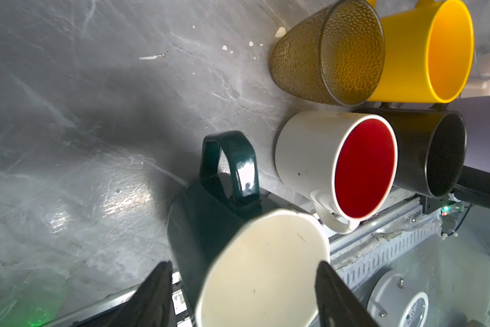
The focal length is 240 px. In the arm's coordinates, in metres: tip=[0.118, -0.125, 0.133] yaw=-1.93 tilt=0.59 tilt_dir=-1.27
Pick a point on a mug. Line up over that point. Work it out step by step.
Mug: at (335, 156)
Where the gripper would land: (218, 246)
Error right in the picture ≈ 0.104 m
Error up in the picture ≈ 0.026 m
Picture right, in the arm's axes = (cos(yaw), sin(yaw)) = (cos(-1.93), sin(-1.93)) = (-0.352, -0.936)
Picture up, in the arm's axes = (-sin(yaw), cos(yaw)) = (0.936, -0.352)
Move = error right · picture right + error up · picture up = 0.104 · (-0.352, -0.936) + 0.026 · (0.936, -0.352) = (-0.012, -0.106) m
New position = tip + move = (0.118, -0.125) + (-0.012, -0.106) = (0.106, -0.231) m
Distance to move = √((-0.012)² + (-0.106)²) = 0.107 m
Lined up already (within 0.02 m)? 0.107 ≥ 0.02, so no
